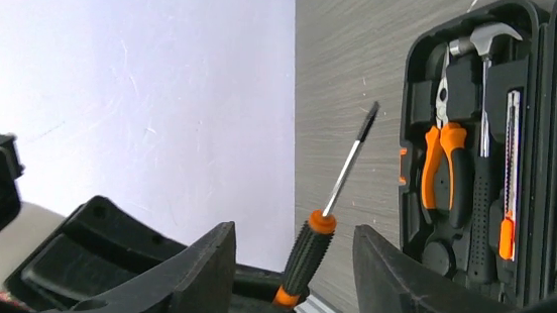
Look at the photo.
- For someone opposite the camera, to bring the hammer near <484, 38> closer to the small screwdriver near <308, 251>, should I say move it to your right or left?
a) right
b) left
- a
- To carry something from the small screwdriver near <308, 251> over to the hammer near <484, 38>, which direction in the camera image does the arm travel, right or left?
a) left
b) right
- b
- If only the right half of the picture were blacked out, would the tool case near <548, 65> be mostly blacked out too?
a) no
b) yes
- b
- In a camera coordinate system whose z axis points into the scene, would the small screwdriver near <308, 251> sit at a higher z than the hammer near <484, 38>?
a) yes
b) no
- b
